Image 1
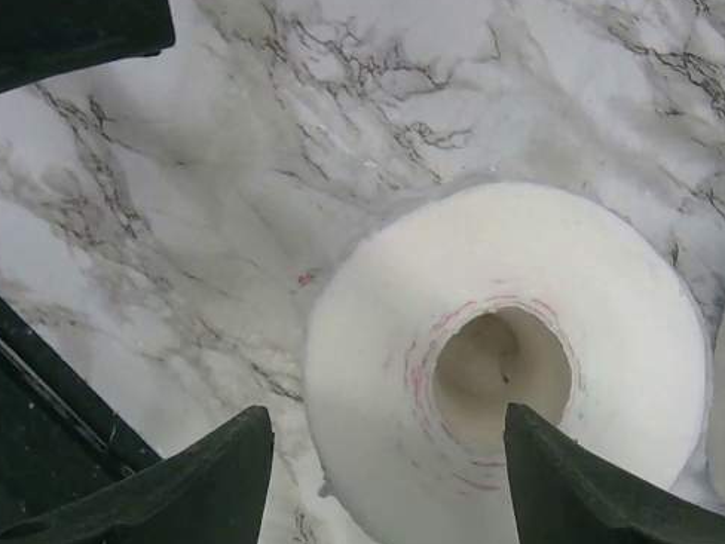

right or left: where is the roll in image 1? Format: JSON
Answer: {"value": "right"}
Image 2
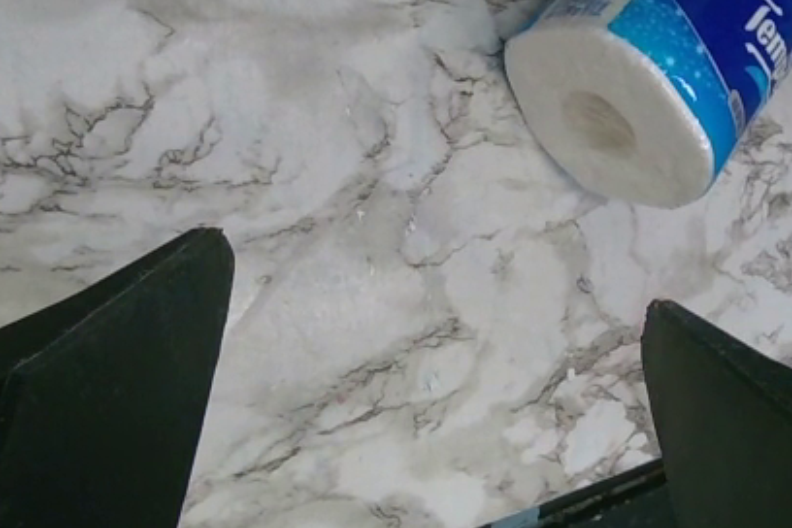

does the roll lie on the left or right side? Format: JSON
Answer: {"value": "right"}
